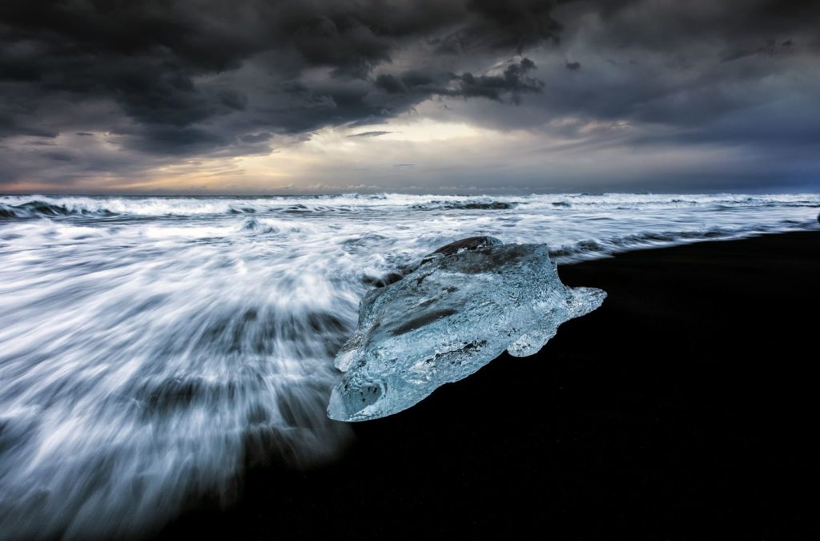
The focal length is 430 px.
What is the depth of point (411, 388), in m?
1.317
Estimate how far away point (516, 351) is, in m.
1.454
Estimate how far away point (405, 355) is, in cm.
132.9
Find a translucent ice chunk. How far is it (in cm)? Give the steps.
Pixel: (450, 323)
Endpoints: (332, 392), (556, 271)
Apparent span = √((556 − 332)² + (392 − 271)²) = 255 px
Actual span ≈ 85.0 cm
Depth = focal length × actual span / apparent span = 430 × 85.0 / 255 = 143.3 cm
